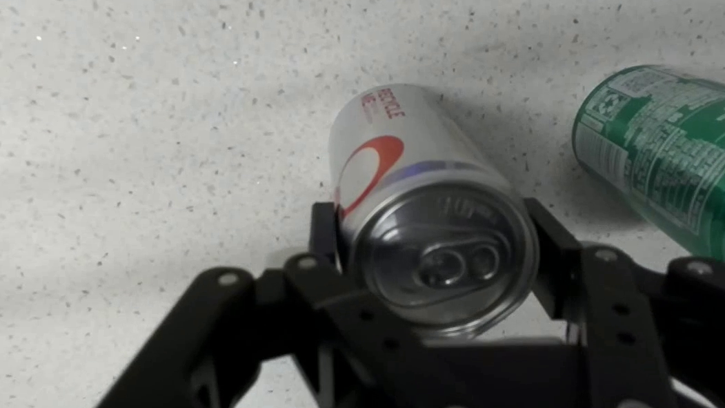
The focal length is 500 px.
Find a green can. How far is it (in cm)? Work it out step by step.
Pixel: (670, 127)
Edges: (663, 230), (708, 80)
Apparent size = √((708 - 663)² + (230 - 80)²) = 157 px
Physical size ≈ 5.8 cm
Distance from the camera = focal length · physical size / apparent size = 500 · 5.8 / 157 = 18.5 cm
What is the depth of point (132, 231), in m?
0.25
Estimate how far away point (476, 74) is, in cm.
22.5
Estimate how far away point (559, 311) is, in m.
0.14
